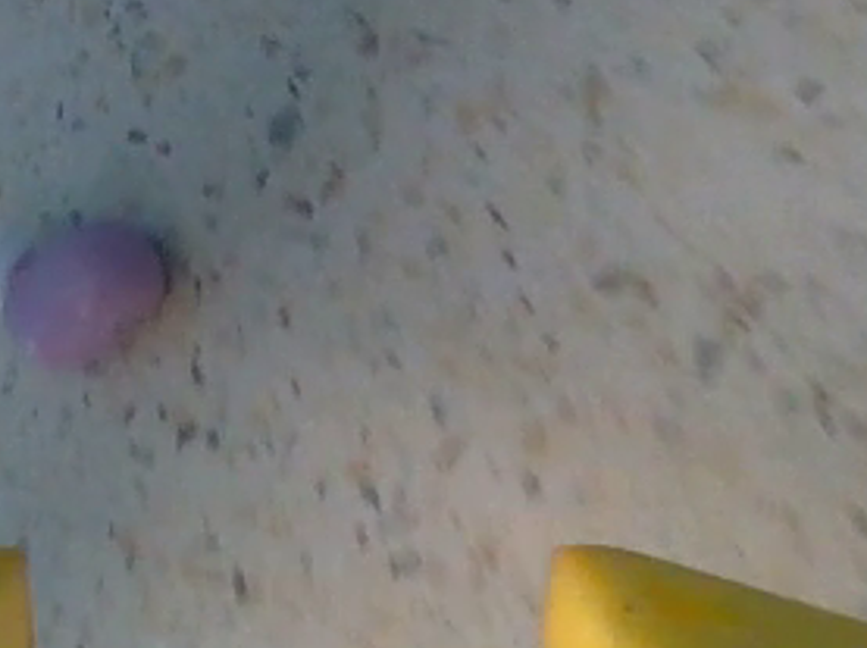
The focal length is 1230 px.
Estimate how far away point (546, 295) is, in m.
0.128
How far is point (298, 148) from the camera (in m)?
0.146
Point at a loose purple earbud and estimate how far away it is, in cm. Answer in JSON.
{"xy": [86, 286], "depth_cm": 14.9}
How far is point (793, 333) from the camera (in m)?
0.114
